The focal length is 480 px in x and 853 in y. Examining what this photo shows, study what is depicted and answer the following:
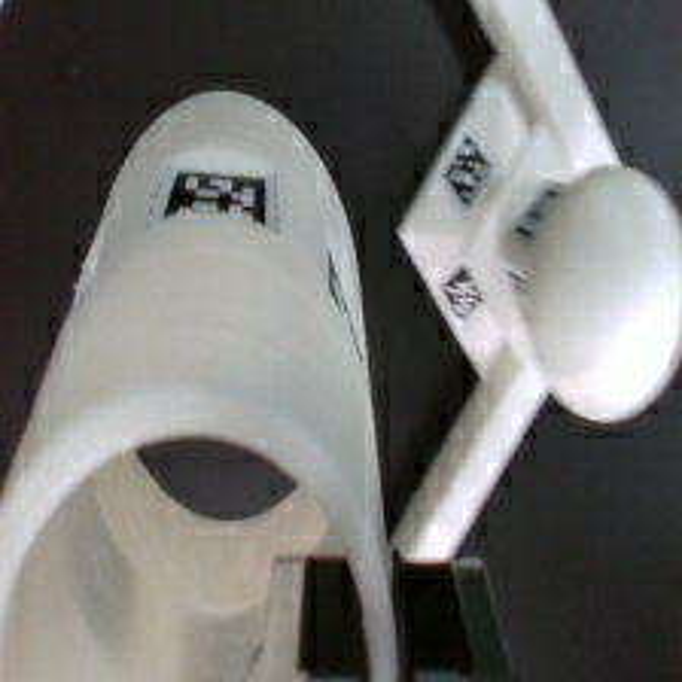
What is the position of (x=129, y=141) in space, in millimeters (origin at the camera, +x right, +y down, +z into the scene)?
(-129, -65, 287)

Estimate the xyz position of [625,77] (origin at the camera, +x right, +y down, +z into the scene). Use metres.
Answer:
(0.183, -0.095, 0.316)

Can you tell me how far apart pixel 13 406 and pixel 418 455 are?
26.2 cm

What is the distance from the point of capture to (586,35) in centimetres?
30.9

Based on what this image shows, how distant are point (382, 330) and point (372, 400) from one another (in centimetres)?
2.8

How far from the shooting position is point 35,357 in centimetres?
29.8

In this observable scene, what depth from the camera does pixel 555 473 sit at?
13.90 inches

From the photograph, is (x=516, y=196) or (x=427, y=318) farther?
(x=427, y=318)

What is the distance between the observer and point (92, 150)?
0.935ft

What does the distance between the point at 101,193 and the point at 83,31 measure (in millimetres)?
52

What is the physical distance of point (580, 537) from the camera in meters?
0.36

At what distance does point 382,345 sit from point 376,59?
0.10 m

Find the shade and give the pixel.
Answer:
(214, 336)

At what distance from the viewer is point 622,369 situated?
18.7 cm

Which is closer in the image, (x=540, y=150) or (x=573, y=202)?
(x=573, y=202)

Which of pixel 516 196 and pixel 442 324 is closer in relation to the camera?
pixel 516 196

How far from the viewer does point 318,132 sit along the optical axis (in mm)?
298

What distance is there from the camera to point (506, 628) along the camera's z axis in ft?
1.21
